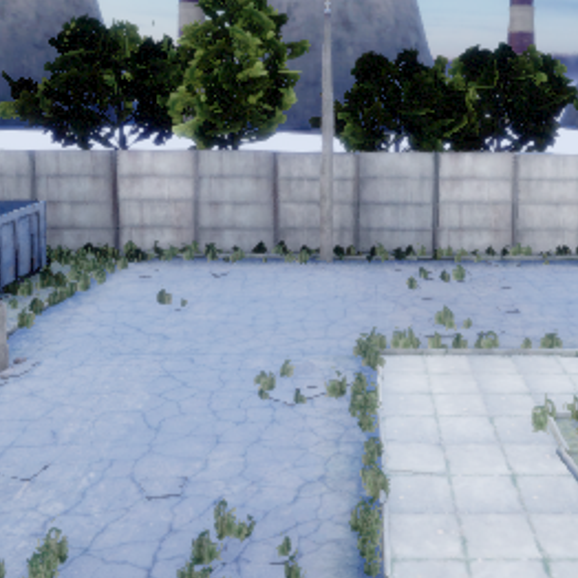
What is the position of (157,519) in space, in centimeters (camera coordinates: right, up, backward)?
(-175, -309, -1105)

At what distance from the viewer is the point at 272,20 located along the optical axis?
84.1 feet

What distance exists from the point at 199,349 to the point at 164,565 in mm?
7529

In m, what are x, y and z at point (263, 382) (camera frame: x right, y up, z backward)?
(-0.43, -1.73, -14.87)

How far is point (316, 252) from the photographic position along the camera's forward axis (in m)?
25.5

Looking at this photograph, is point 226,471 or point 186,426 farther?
point 186,426

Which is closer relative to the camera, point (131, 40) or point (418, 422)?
point (418, 422)

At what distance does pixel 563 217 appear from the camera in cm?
2480

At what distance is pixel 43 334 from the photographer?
18650mm

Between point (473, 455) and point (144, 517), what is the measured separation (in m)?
5.19

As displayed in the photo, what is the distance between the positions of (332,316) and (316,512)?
871 centimetres

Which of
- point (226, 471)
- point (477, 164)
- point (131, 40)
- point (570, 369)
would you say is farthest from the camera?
point (131, 40)

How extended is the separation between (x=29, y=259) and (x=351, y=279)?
1002 cm

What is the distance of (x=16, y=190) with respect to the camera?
26.6 metres

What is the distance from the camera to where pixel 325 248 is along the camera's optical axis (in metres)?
24.7

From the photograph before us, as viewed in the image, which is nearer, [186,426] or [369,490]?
[369,490]

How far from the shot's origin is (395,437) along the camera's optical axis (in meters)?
12.9

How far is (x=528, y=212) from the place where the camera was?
24903mm

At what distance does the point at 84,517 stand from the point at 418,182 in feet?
56.4

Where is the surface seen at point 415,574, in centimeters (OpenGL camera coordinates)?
(165, -347, -959)

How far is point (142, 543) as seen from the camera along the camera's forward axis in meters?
10.6

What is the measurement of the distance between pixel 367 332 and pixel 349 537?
809cm

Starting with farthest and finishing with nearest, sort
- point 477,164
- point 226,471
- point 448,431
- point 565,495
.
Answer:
1. point 477,164
2. point 448,431
3. point 226,471
4. point 565,495
